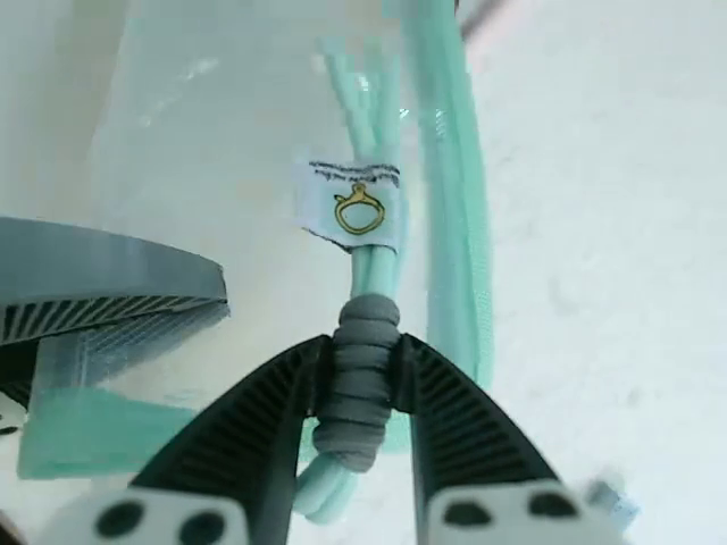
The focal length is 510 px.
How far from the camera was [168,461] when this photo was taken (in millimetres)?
85

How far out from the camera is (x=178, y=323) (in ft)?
0.511

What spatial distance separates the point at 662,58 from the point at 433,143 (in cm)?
11.9

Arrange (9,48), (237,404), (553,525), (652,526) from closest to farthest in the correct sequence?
(553,525), (237,404), (9,48), (652,526)

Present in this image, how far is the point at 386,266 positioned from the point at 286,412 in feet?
0.171

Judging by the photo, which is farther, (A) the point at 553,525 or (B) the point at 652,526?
(B) the point at 652,526

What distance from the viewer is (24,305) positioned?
0.111 metres

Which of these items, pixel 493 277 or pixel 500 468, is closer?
pixel 500 468

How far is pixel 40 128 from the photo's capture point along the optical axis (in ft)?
0.743

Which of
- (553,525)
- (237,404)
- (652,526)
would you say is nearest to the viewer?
(553,525)

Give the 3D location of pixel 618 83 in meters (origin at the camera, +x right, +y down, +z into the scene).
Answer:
(0.119, -0.093, 0.251)

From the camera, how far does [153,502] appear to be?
7.4 centimetres

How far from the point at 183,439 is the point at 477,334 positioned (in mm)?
202

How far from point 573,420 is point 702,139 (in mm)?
164

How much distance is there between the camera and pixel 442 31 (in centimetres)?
23.8

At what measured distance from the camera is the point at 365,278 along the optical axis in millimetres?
139

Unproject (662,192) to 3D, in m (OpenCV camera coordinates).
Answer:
(0.150, -0.042, 0.267)

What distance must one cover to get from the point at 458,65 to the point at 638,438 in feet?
0.761

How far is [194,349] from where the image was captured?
256mm

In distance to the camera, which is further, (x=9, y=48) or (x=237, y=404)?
(x=9, y=48)

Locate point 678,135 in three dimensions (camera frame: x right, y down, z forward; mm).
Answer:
(154, -70, 260)

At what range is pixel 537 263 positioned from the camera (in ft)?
0.880

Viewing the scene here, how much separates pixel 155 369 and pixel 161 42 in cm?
15.3
